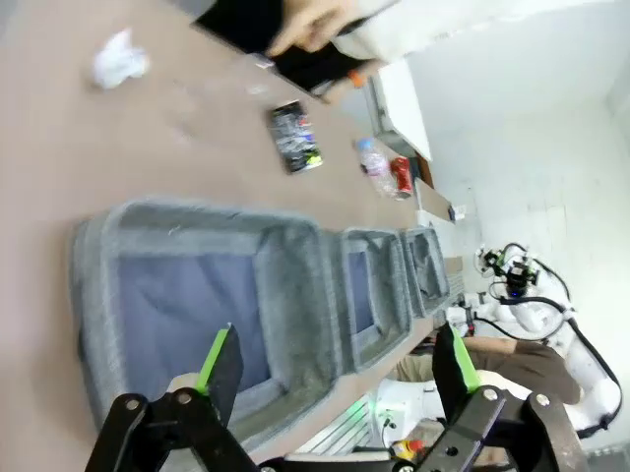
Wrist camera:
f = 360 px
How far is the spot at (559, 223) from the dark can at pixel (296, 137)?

331.6 centimeters

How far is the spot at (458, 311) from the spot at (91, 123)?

204.1 centimeters

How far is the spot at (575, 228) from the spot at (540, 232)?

36.6 centimeters

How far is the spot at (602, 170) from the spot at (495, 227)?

129.3 centimeters

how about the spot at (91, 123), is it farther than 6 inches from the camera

Yes

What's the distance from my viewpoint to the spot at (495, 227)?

322.4 centimeters

